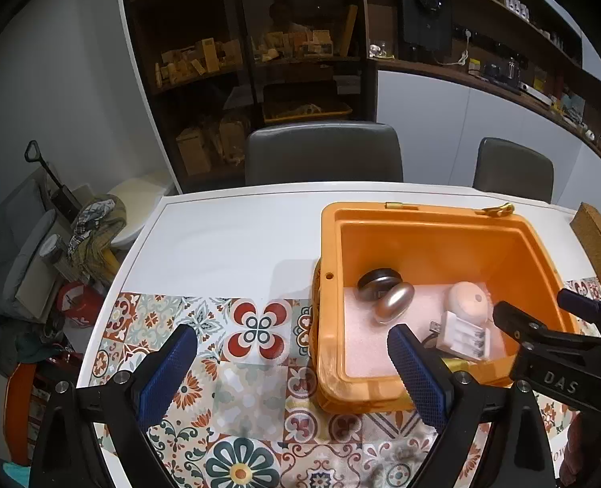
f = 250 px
Prompt: Can you tell me whether pixel (300, 436) or pixel (176, 184) is closer to the camera?
Response: Pixel (300, 436).

Prompt: Say how much deeper pixel (155, 253) sits than pixel (464, 357).
Response: 0.221 m.

Prompt: Answer this for the image: pixel (122, 227) closer to the camera than pixel (368, 170)?
Response: No.

Prompt: Could you estimate how far pixel (258, 107) is from the camera?
Response: 0.840 m.

